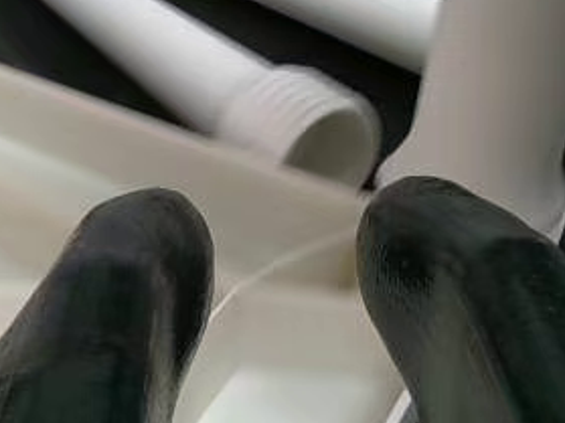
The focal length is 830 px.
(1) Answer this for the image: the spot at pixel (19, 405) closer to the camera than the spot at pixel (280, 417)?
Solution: Yes.
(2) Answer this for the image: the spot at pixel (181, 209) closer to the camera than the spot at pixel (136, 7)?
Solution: Yes.
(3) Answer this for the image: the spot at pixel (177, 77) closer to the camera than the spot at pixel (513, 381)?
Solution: No.
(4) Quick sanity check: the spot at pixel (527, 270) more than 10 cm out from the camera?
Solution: No.
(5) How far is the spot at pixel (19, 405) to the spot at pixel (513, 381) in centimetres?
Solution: 3.7 cm.
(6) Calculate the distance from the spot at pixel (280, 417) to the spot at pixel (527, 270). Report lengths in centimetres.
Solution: 11.3 cm.
